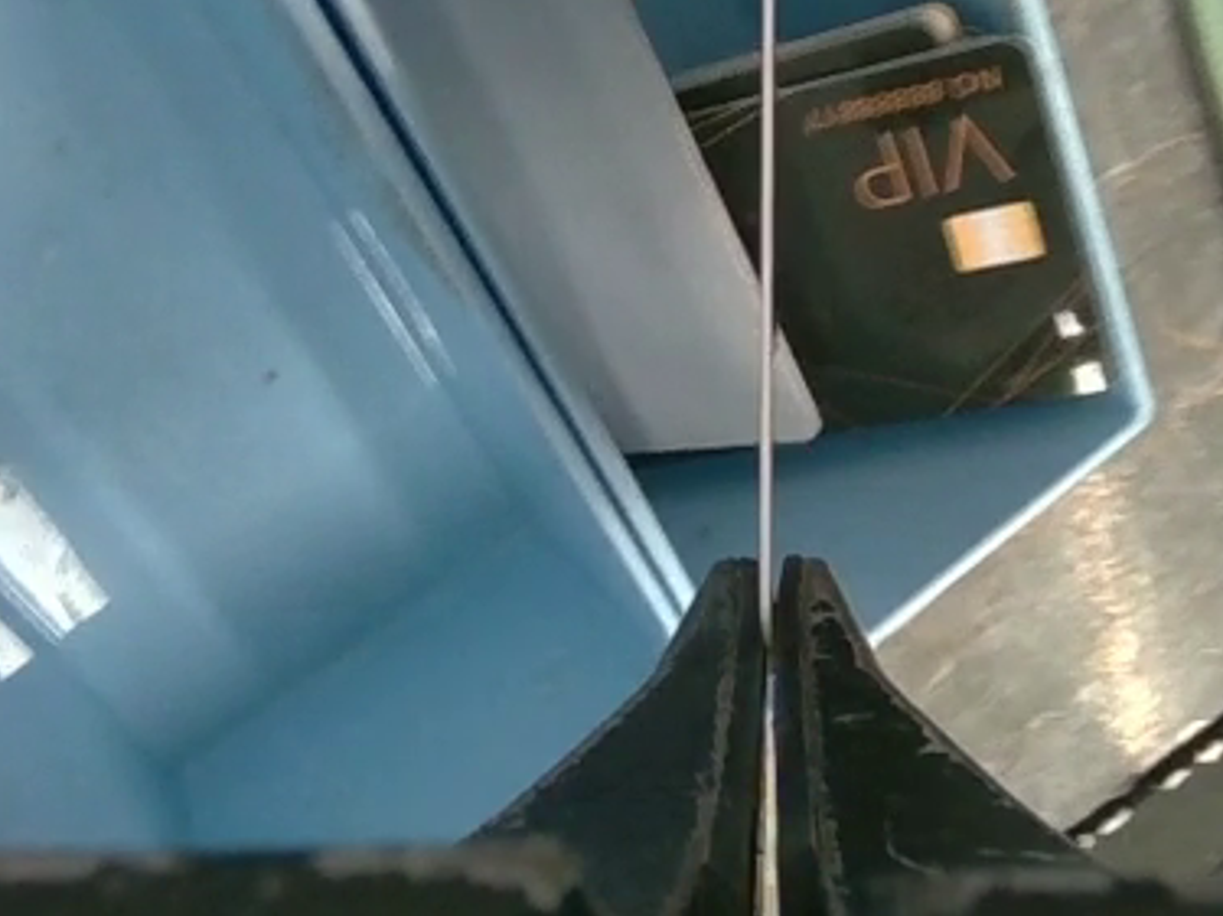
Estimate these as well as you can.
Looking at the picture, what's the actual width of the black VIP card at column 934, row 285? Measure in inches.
1.5in.
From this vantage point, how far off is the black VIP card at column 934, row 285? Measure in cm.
18.9cm.
